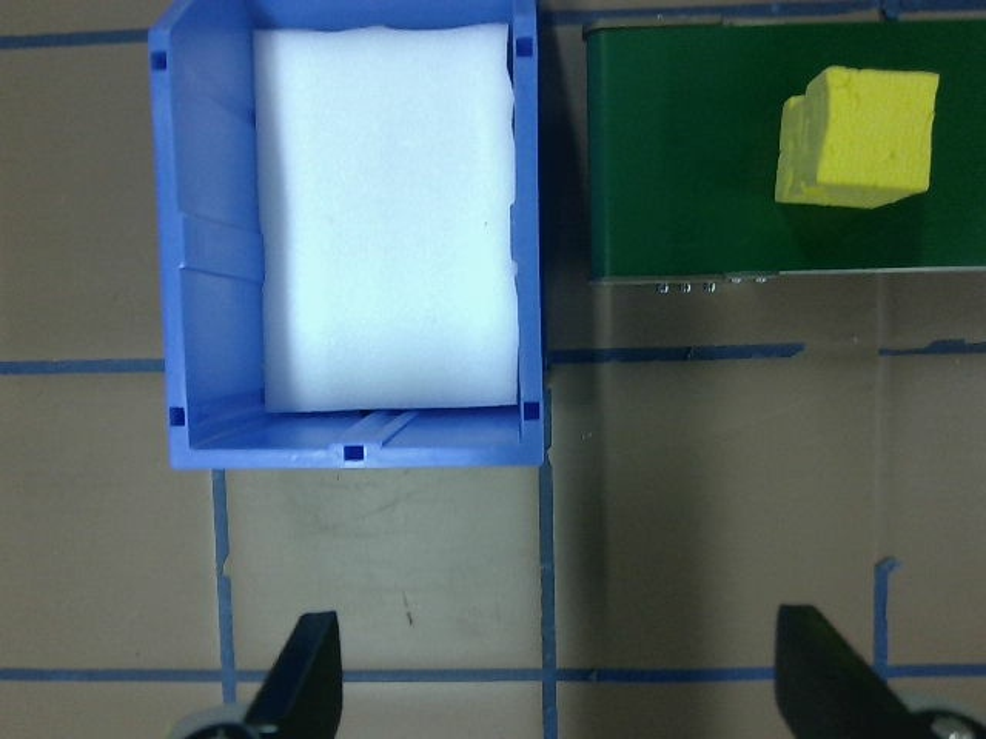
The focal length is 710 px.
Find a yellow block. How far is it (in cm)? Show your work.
Position in the image: (857, 130)
Opposite edges: (782, 132), (929, 142)
Span in pixels = sqrt((929 - 782)^2 + (142 - 132)^2) = 147 px
Real span ≈ 7.9 cm
Distance from the camera = focal length * real span / span in pixels = 710 * 7.9 / 147 = 38.2 cm
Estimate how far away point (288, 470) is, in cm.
52.8
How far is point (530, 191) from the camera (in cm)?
37.6
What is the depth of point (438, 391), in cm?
48.7
